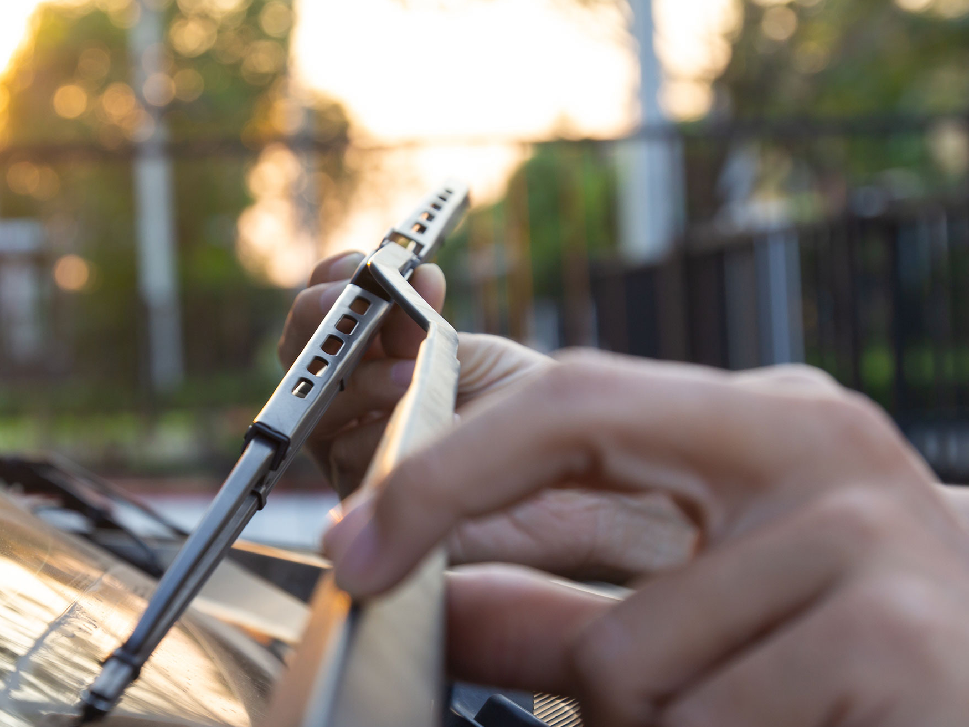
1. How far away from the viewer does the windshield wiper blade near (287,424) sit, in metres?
approximately 0.436 metres
